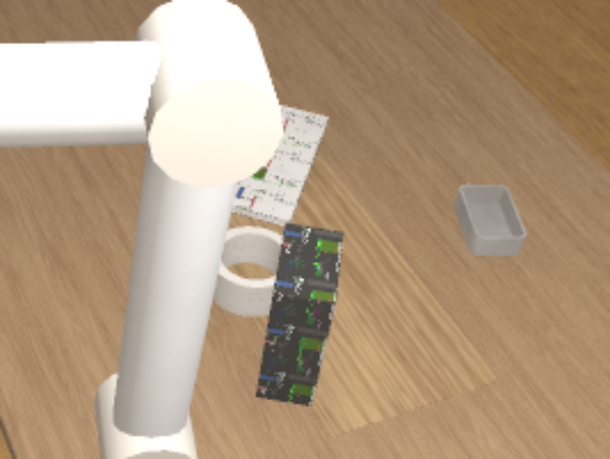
From the camera's viewpoint, the farther of the tray seen at (490, 220) and the box seen at (300, 313) is the tray.
Comparing the surface at (140, 119) and the surface at (250, 293), the more distant object is the surface at (250, 293).
Of the surface at (245, 234) and the surface at (314, 341), the one nearer the lens is the surface at (314, 341).
